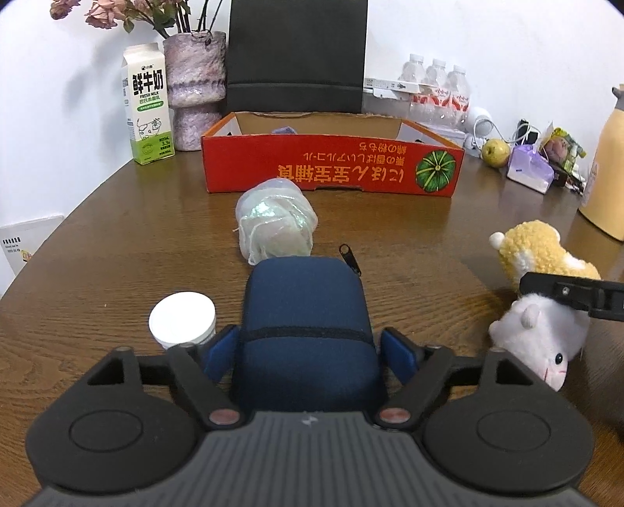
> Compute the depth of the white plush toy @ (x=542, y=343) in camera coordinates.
~4.6 inches
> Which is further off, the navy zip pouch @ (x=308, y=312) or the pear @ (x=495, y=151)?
The pear
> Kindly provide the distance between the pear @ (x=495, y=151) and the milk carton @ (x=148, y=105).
~28.2 inches
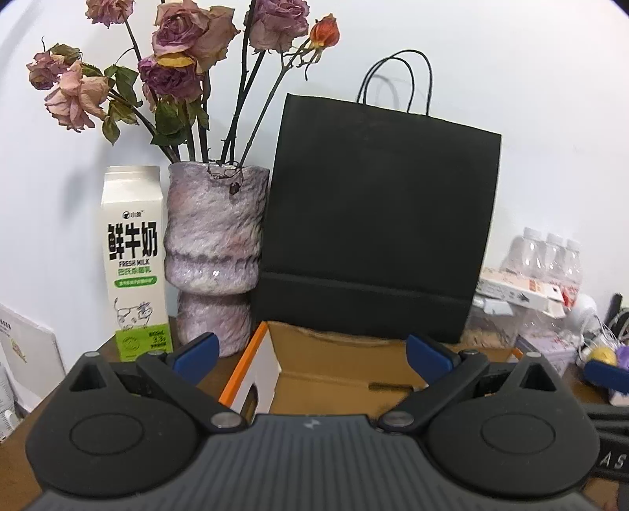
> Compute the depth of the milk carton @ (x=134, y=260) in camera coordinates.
~11.2 inches
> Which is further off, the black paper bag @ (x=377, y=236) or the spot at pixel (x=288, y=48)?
The black paper bag @ (x=377, y=236)
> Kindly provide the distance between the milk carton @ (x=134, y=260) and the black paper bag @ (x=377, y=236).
~10.7 inches
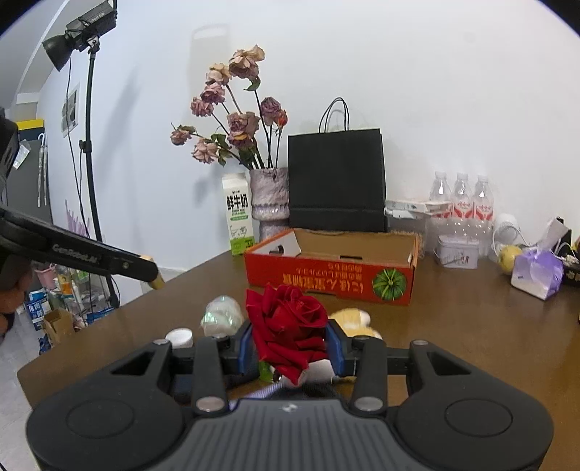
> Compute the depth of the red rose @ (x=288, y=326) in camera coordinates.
~4.9 inches
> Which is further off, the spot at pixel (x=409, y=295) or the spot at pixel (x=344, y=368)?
The spot at pixel (x=409, y=295)
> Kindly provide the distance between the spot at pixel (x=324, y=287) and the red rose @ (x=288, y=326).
~14.5 inches
